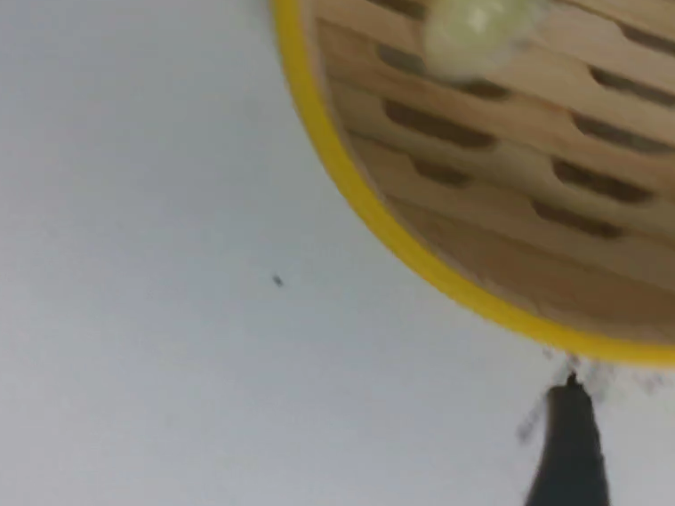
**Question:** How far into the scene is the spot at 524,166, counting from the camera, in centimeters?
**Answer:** About 21.8 cm from the camera.

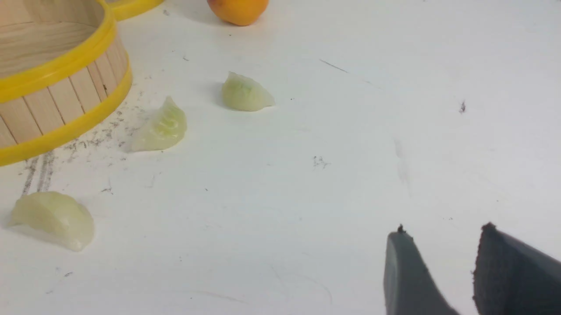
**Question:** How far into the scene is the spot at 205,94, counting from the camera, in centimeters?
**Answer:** About 38.8 cm from the camera.

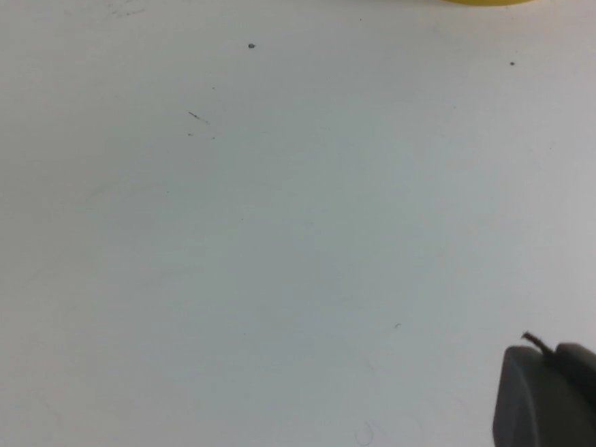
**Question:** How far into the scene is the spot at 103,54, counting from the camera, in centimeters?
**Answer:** About 39.6 cm from the camera.

